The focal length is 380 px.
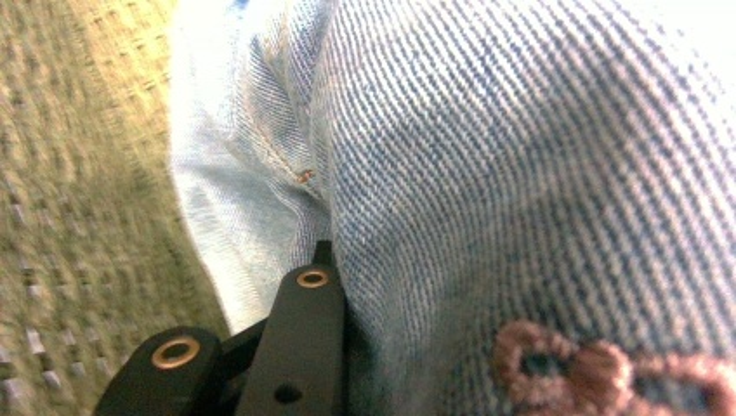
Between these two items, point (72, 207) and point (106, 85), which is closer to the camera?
point (72, 207)

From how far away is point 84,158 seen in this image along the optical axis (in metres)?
0.164

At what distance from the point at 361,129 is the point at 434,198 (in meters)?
0.020

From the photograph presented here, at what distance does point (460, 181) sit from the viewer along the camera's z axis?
0.065 m

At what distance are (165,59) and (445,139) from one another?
206mm

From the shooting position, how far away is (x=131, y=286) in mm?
152

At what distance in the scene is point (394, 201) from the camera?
74 mm

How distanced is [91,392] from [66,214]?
6.5 cm

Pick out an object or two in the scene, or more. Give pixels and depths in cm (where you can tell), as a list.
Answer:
- olive woven basket wall [78,174]: 15.6 cm
- denim garment [521,174]

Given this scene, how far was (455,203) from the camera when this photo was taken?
6.6 centimetres

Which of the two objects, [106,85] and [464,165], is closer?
[464,165]

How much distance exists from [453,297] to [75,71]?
0.738ft

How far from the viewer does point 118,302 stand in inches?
5.61

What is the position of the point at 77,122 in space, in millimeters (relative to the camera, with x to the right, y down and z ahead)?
(-134, -39, 172)

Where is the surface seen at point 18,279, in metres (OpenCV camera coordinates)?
(-0.102, 0.021, 0.110)

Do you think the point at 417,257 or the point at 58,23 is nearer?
the point at 417,257

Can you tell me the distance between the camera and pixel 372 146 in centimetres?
7.4

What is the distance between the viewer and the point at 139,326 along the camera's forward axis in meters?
0.146
